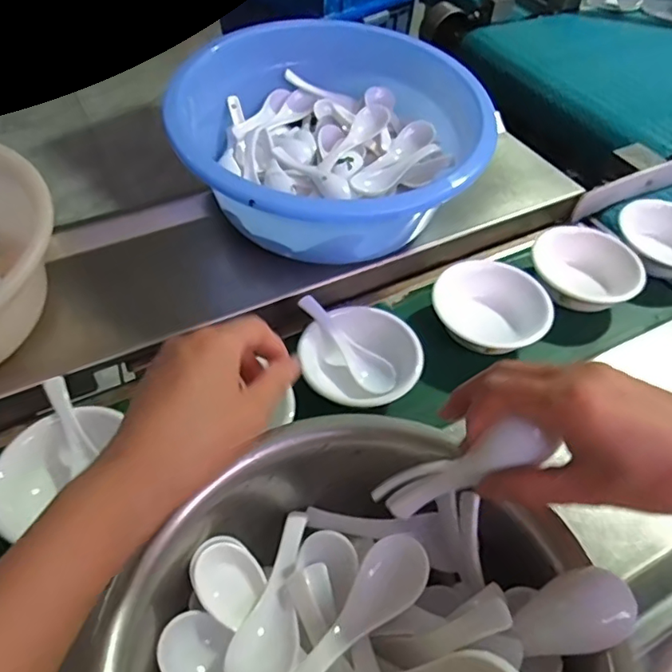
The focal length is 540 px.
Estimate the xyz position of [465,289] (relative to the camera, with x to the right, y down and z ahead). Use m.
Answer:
(0.135, -0.049, 0.563)

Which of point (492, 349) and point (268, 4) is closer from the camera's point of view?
point (492, 349)

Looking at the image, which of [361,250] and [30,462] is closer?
[30,462]

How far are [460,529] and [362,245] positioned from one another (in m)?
0.30

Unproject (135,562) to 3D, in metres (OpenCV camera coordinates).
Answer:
(-0.106, 0.120, 0.286)

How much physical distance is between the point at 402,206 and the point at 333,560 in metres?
0.32

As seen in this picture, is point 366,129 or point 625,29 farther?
point 625,29

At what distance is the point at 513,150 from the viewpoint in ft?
2.30

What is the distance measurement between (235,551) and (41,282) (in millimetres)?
347

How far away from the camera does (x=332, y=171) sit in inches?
22.14

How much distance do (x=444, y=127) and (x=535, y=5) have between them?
83.3 cm

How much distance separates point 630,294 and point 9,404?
0.62 meters

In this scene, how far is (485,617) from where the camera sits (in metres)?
0.27

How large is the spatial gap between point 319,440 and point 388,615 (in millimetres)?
107

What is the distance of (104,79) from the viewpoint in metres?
2.38

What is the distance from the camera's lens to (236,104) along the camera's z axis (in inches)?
24.42

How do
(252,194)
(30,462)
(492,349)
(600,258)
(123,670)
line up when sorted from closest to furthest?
(123,670) < (30,462) < (252,194) < (492,349) < (600,258)

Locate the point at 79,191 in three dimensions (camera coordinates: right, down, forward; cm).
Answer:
(-95.9, -54.1, 201.9)

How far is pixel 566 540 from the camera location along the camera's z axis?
0.967 feet

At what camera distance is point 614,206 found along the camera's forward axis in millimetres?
711

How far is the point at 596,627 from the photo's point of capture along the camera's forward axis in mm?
266

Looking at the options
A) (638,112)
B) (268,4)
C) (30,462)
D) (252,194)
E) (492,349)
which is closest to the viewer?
(30,462)

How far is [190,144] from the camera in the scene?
488mm
